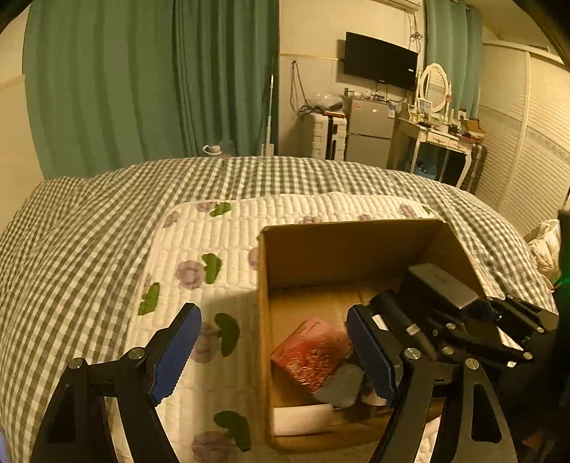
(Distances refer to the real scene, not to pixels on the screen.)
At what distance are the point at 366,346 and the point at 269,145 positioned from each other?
6.976 ft

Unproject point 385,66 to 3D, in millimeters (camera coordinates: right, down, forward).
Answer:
(929, -1509, 1555)

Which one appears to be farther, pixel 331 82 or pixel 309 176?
pixel 331 82

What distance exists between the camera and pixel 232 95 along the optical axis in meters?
1.809

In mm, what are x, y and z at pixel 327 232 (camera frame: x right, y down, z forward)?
(42, 1, 224)

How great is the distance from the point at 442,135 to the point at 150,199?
7.124ft

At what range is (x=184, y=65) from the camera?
1.539 meters

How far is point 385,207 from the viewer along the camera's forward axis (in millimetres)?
414

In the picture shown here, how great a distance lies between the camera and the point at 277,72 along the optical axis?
1689 millimetres

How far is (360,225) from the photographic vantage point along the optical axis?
223mm

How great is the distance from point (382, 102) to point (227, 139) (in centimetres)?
143.3

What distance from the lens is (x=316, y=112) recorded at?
5.475ft

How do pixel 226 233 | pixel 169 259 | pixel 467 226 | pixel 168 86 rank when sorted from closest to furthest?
pixel 169 259, pixel 226 233, pixel 467 226, pixel 168 86

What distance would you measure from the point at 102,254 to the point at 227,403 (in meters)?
0.258

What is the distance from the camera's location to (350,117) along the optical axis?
5.215 ft

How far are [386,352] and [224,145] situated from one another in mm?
2152

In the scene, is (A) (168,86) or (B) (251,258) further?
(A) (168,86)

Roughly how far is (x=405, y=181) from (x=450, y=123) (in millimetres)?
2021

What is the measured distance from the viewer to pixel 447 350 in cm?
9.3

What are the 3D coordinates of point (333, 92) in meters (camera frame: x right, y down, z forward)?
(0.451, -1.255, 1.780)

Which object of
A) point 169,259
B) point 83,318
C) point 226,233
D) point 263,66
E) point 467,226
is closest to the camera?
point 83,318

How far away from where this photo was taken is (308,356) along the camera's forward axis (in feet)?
0.677

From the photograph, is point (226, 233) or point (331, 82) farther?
point (331, 82)
